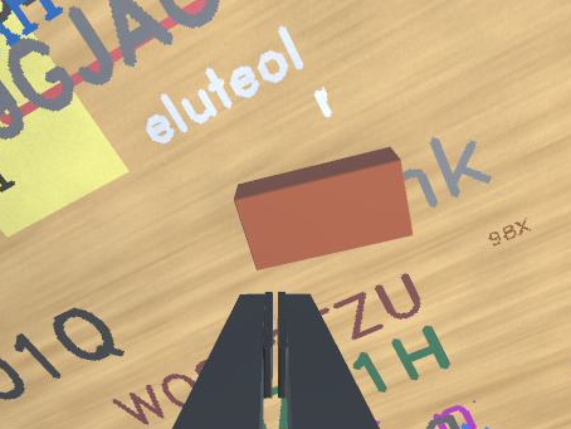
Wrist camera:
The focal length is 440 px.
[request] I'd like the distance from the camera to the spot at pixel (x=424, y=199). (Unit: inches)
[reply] about 5.5 in
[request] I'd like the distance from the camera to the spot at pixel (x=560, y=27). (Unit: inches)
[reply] about 4.7 in
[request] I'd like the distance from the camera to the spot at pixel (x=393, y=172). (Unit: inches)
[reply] about 4.8 in
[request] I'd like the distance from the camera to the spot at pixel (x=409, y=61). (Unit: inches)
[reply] about 4.8 in
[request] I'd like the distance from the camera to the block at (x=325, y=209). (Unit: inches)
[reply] about 4.9 in
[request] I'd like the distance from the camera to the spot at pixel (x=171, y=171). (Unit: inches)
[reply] about 5.3 in
